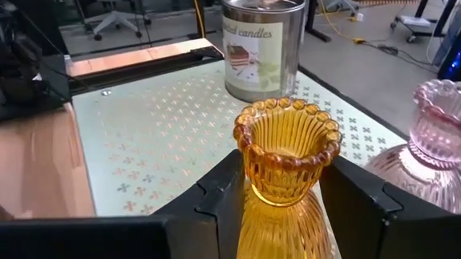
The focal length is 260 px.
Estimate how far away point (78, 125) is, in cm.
21.4
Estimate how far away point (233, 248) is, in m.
0.080
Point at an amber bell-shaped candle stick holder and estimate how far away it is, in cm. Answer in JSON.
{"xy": [285, 159], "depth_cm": 8.5}
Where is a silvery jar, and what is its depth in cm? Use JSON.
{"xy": [260, 42], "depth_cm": 22.6}
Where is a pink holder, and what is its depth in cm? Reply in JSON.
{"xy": [437, 143], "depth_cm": 12.3}
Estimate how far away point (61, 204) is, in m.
0.320
